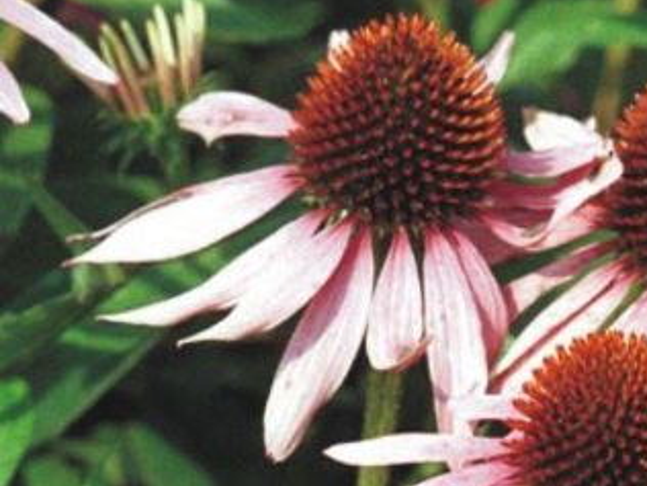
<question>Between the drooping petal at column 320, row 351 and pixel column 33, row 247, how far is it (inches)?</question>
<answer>approx 7.6 inches</answer>
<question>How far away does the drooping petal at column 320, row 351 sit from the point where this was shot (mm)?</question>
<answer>I'd estimate 541 millimeters.</answer>
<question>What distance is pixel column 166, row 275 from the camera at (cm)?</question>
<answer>Estimated at 64.9 centimeters.</answer>
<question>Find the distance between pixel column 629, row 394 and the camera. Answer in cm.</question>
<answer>Its depth is about 51.7 centimeters.</answer>
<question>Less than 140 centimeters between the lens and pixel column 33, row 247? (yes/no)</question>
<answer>yes</answer>
